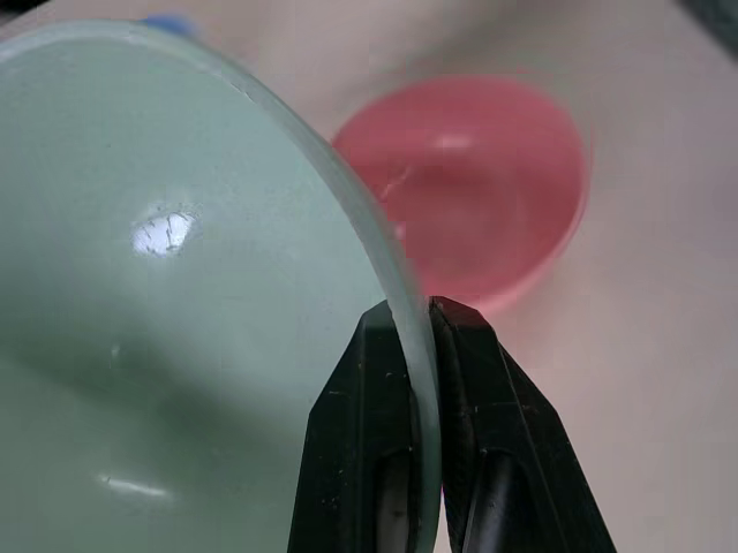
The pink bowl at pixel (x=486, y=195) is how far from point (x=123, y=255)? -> around 175 mm
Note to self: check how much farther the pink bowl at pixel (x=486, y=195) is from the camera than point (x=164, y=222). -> around 114 mm
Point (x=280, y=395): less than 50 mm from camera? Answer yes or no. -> no
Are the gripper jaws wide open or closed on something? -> closed on a rim
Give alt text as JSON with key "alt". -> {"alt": "Black gripper jaws holding the rim of a pale green bowl, with a pink bowl behind"}
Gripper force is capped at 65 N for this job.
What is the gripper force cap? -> 65 N
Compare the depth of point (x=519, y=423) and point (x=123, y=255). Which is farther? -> point (x=123, y=255)
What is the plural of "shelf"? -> shelves
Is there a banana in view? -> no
